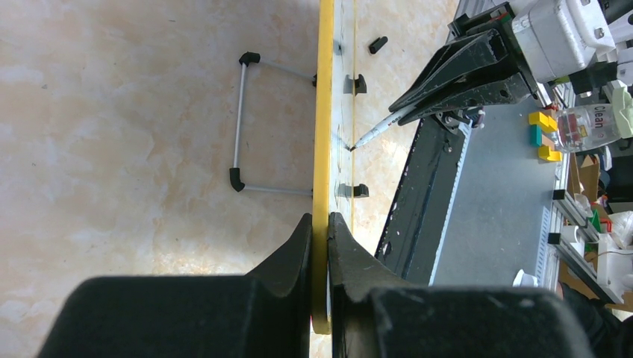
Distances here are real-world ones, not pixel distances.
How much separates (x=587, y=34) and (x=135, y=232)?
0.353 meters

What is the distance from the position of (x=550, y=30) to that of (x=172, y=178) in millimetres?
315

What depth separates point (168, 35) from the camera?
0.319 m

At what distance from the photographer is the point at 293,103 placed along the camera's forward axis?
1.306 feet

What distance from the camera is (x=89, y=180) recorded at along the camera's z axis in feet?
0.884

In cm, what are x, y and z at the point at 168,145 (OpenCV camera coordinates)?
(-14.7, -3.2, 30.8)

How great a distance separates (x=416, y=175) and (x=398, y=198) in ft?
0.195

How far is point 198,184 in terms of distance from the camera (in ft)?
1.054

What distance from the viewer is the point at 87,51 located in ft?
0.912

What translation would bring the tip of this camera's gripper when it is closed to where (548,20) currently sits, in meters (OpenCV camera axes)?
(0.131, -0.111, 0.035)

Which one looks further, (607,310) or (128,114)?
(607,310)

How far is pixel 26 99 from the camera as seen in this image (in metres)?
0.251

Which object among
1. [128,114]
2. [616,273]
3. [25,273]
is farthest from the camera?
[616,273]

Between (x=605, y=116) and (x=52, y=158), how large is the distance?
3.392 feet

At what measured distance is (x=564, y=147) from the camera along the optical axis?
818mm

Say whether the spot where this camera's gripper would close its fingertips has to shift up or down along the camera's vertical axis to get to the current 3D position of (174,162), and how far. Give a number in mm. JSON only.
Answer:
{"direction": "up", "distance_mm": 35}

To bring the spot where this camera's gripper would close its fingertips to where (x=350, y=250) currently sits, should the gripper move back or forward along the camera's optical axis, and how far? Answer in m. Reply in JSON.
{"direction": "back", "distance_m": 0.053}

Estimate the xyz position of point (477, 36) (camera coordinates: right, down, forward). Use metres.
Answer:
(0.118, -0.109, 0.243)

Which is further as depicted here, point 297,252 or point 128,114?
point 128,114

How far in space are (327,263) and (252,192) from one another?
279 millimetres

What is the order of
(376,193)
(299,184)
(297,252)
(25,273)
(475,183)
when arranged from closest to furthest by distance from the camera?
(297,252), (25,273), (299,184), (376,193), (475,183)

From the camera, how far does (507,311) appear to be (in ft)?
0.105

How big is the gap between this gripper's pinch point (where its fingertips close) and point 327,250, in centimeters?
5.3

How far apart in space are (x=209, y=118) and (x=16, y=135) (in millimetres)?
151

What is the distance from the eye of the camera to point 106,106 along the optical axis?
0.282 meters

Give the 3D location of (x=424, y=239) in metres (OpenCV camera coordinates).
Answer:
(0.162, 0.097, 0.511)

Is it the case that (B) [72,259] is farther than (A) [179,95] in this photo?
No
